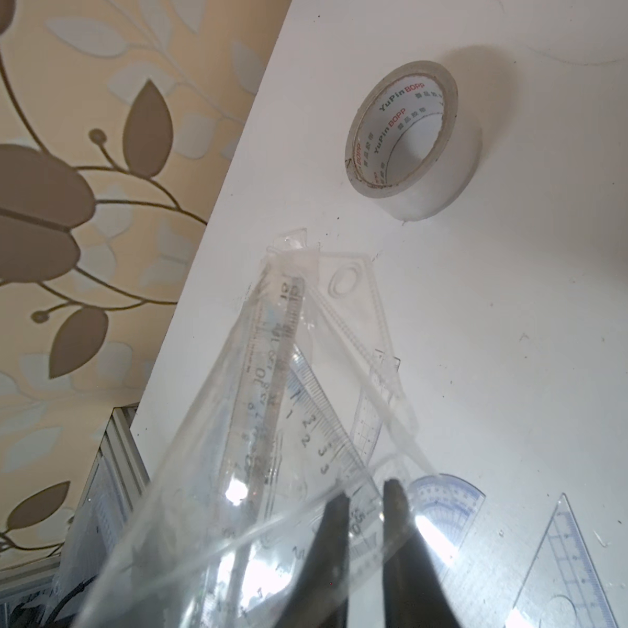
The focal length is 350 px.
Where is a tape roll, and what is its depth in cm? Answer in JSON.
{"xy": [414, 142], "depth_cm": 30.4}
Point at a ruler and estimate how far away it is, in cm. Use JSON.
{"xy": [560, 598], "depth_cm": 19.1}
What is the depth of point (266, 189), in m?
0.425
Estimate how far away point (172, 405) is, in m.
0.482
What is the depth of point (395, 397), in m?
0.272
